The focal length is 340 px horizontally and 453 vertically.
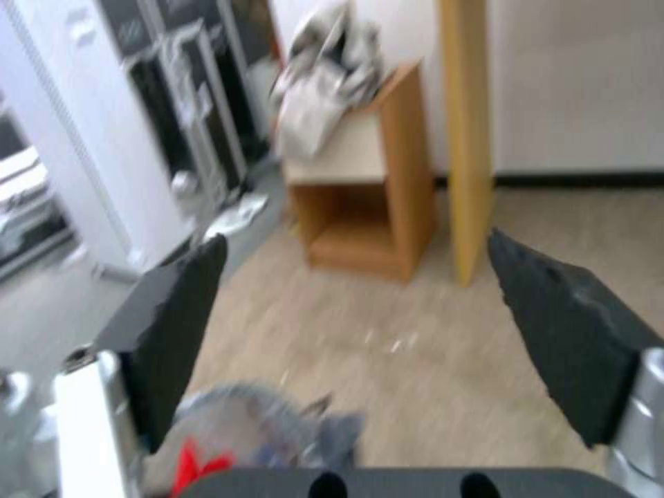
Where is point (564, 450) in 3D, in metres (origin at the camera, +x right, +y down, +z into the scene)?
(0.419, 0.277, 0.607)

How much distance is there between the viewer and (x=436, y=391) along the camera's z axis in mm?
764

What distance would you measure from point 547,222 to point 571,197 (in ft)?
0.464

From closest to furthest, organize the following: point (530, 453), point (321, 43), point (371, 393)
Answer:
1. point (530, 453)
2. point (371, 393)
3. point (321, 43)

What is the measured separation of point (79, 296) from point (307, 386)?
1613 millimetres

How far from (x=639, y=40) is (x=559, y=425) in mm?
839

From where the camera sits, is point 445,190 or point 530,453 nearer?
point 530,453

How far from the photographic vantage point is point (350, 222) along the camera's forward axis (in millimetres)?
1277

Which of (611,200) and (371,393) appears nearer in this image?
(371,393)

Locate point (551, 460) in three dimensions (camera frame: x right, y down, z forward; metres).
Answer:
(0.390, 0.286, 0.598)

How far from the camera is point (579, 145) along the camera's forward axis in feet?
3.564

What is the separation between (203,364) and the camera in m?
1.044

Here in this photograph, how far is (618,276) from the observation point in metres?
0.841

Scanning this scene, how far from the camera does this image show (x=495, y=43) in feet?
3.618

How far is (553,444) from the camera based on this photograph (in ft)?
2.030

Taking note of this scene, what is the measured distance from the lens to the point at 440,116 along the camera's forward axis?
1286 mm

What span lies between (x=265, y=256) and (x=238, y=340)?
1.282 feet
